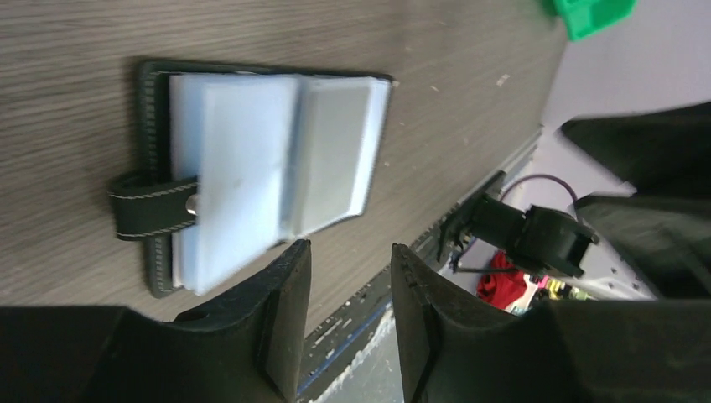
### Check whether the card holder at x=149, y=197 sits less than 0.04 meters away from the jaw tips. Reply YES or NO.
NO

